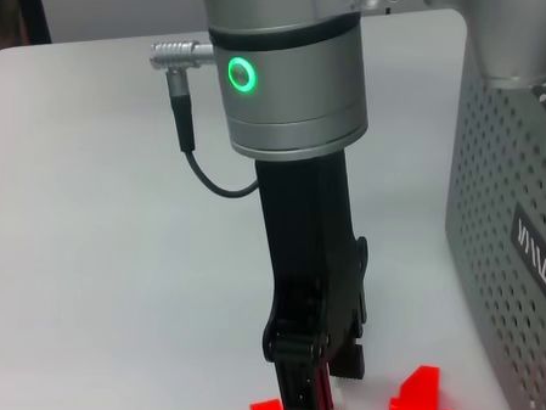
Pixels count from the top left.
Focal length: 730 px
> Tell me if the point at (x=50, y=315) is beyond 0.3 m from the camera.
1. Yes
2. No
1. Yes
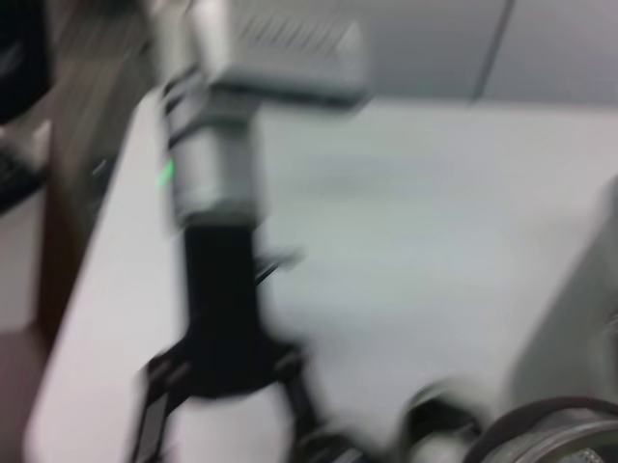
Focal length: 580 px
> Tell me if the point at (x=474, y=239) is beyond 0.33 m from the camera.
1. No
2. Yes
2. Yes
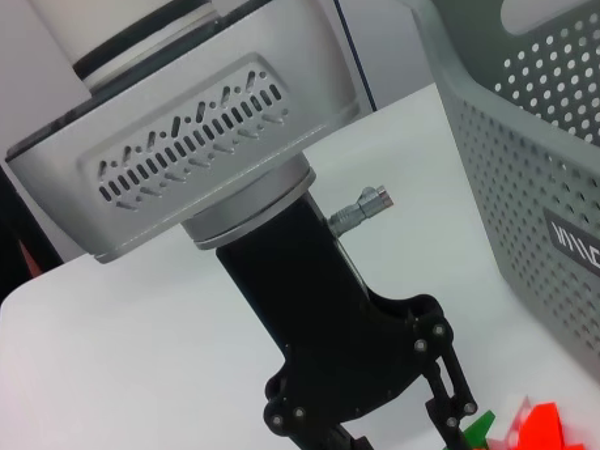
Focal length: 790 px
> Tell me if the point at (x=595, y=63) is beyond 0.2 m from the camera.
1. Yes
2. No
1. Yes
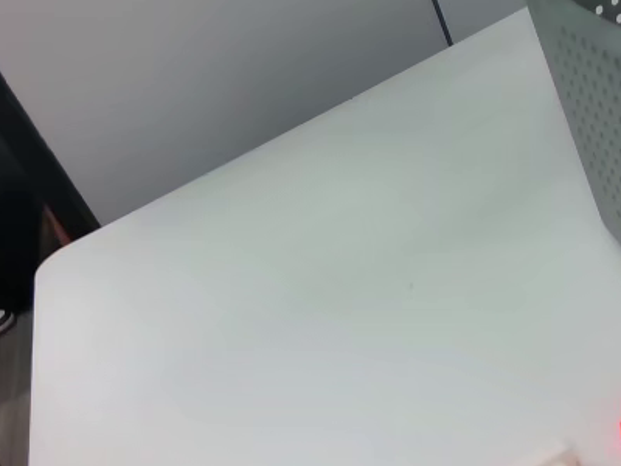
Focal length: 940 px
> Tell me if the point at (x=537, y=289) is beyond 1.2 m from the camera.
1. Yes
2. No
2. No
